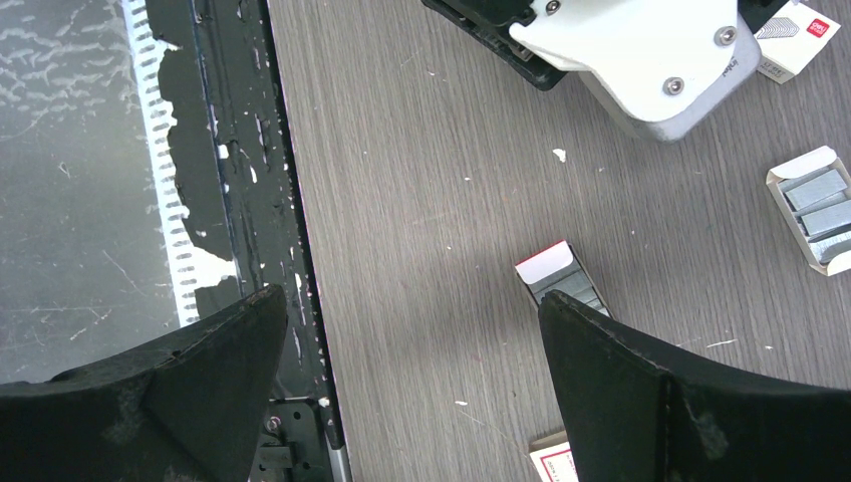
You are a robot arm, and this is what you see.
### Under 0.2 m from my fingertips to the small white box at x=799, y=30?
No

